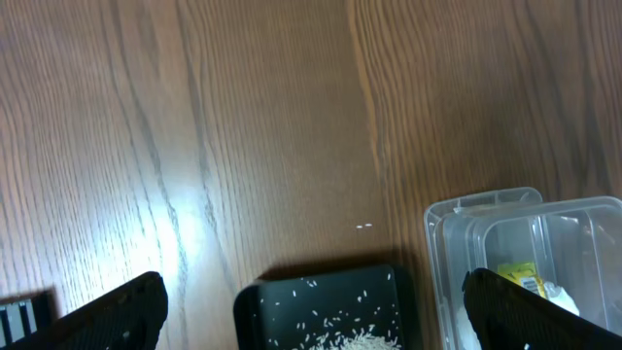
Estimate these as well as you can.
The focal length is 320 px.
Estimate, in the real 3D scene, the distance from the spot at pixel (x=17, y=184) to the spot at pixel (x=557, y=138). Roughly 62.9 cm
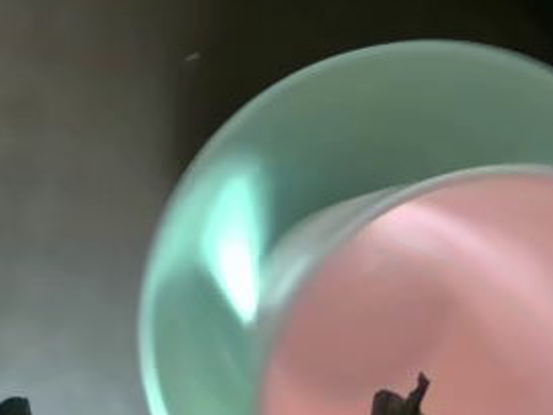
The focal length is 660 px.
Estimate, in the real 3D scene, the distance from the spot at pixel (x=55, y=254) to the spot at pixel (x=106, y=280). Roughly 1.6 cm
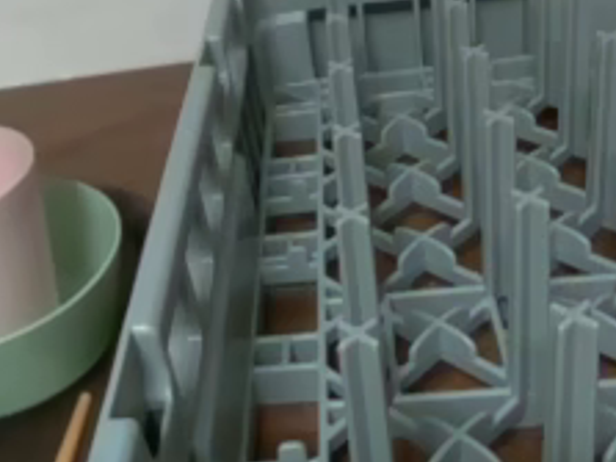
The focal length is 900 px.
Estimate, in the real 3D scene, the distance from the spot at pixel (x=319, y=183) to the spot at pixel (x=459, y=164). Roughly 7.4 cm
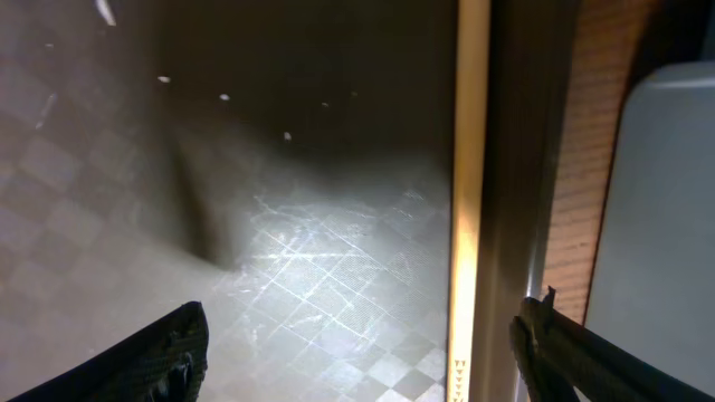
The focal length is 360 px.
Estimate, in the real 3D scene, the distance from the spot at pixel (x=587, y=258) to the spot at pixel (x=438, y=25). Roughly 9.1 cm
